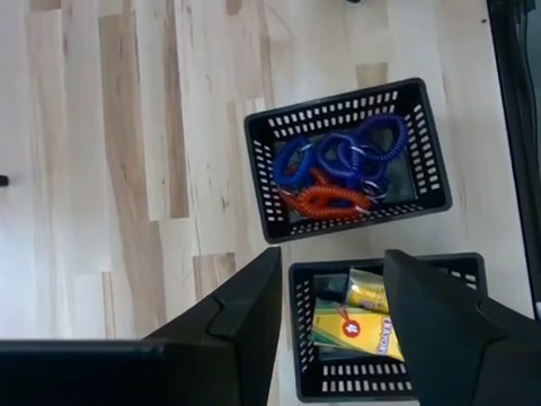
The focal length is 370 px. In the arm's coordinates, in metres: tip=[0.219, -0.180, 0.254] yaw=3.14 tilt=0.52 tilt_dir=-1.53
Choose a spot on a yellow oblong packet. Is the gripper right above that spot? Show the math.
Yellow oblong packet: pixel (352, 327)
Spot straight below the gripper: (317, 269)
Error right in the image ~ 0.029 m
Error up in the image ~ -0.050 m
Image right, in the arm's axes = (cos(yaw), sin(yaw)) = (cos(3.14), sin(3.14)) = (-1.000, 0.002)
Image up, in the arm's axes = (-sin(yaw), cos(yaw)) = (-0.002, -1.000)
Move = error right * image right + error up * image up = 0.029 * (-1.000, 0.002) + (-0.050) * (-0.002, -1.000) = (-0.029, 0.050) m
New position = tip + move = (0.219, -0.180) + (-0.029, 0.050) = (0.190, -0.130) m
Length of the move = sqrt((-0.029)**2 + 0.050**2) = 0.058 m
Lined up (within 0.02 m)? 0.058 >= 0.02, so no
